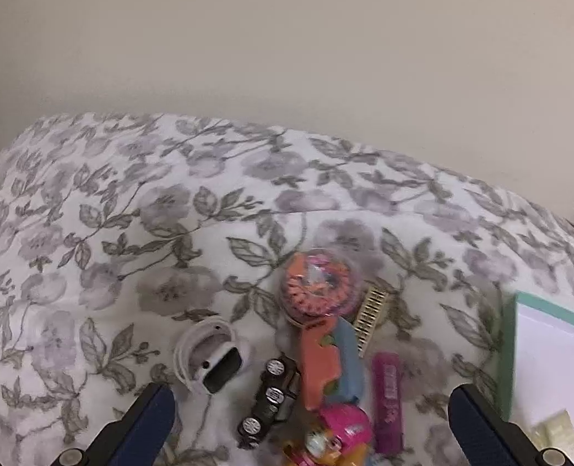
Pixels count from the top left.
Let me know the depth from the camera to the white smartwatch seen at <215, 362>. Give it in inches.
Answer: 9in
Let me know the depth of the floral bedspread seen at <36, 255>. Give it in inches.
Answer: 13in
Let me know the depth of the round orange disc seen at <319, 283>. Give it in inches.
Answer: 11in
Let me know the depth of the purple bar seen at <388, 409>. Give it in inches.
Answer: 8in
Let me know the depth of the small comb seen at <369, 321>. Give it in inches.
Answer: 10in
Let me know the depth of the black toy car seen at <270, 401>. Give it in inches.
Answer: 8in
